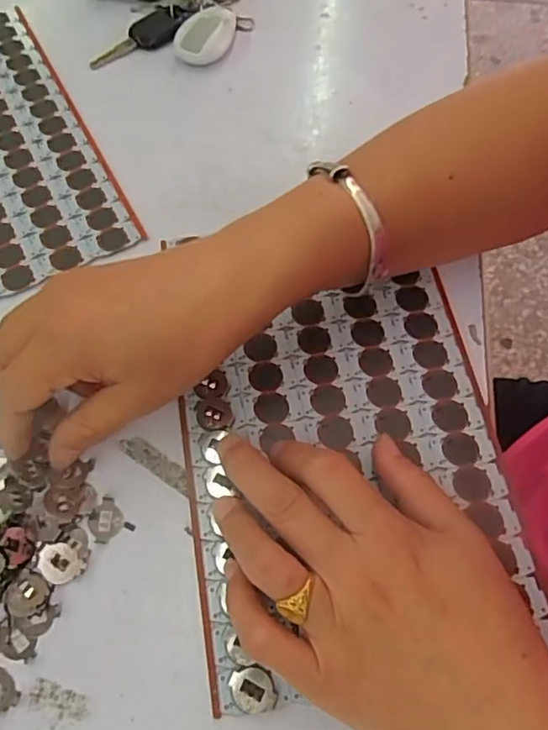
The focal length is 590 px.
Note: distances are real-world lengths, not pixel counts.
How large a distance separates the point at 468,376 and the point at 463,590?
12.4cm

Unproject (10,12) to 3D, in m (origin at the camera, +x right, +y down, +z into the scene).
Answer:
(-0.203, -0.270, 0.441)

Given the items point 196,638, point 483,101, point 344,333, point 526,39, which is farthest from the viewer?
point 526,39

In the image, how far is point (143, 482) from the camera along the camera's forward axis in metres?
0.289

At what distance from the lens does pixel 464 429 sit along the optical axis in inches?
12.16

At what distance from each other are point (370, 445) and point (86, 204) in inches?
8.92

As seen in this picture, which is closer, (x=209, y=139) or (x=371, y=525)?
(x=371, y=525)

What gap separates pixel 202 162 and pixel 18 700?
1.035 feet

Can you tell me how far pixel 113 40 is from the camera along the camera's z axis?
1.416 feet

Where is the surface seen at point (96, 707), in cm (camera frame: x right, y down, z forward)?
(-7.6, 14.7, 24.5)

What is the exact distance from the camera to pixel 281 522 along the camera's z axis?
24.8 cm

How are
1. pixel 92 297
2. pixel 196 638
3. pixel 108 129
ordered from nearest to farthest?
pixel 92 297 < pixel 196 638 < pixel 108 129

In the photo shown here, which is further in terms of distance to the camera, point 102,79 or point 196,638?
point 102,79

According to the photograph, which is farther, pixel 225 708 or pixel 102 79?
pixel 102 79

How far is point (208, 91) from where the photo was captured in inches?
16.27

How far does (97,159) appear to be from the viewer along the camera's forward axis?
0.378 metres

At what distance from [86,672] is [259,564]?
0.097m

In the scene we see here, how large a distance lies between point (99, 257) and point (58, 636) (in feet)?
0.677

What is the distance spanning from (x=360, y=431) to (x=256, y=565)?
10.1 cm

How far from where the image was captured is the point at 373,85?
1.380 ft

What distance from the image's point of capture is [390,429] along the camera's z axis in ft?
1.010

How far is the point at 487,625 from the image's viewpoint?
0.229 metres

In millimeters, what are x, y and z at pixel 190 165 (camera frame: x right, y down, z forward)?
(-55, -129, 381)
